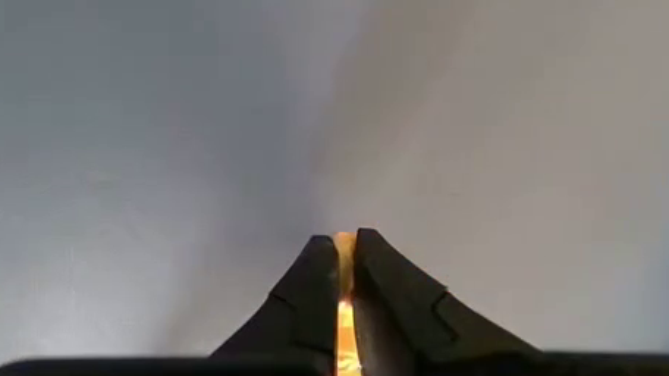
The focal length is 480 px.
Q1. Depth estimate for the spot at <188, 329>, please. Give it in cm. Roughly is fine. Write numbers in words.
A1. fifteen centimetres

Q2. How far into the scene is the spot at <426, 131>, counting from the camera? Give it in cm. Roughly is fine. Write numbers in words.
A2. thirteen centimetres

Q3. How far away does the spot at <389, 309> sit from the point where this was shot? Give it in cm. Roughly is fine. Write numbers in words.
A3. seven centimetres

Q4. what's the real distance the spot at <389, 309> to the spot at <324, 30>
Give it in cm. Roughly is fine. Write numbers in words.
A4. seven centimetres

